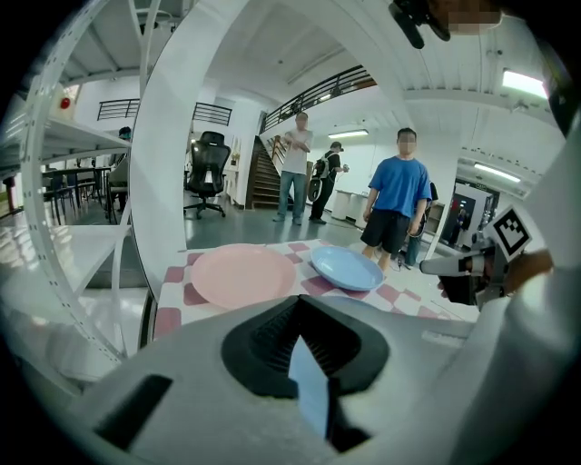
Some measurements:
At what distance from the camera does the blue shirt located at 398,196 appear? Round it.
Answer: 104 cm, roughly.
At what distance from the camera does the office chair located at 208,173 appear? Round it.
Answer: 157 cm, roughly.
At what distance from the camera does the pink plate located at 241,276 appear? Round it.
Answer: 32 cm, roughly.
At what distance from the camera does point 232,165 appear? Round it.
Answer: 270 cm, roughly.
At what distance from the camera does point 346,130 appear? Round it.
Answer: 317 cm, roughly.
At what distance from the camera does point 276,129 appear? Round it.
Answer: 436 cm, roughly.
